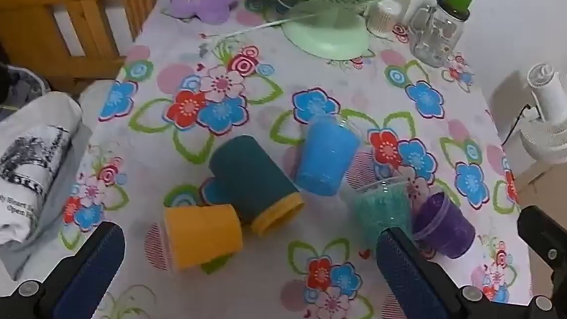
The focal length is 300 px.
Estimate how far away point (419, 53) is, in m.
0.529
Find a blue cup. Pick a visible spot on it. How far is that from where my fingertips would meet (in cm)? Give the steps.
Where the fingertips would meet: at (247, 215), depth ≈ 13.1 cm
Blue cup: at (332, 143), depth ≈ 34.4 cm
Ahead = object depth − fingertip depth = 34.4 − 13.1 = 21.3 cm
Right of the fingertips ≈ 9.8 cm
Down from the fingertips ≈ -2.6 cm
Straight-line distance = √(ahead² + right² + down²) = √(21.3² + 9.8² + (-2.6)²) = 23.6 cm
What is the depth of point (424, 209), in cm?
34.9
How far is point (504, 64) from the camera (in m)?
0.636
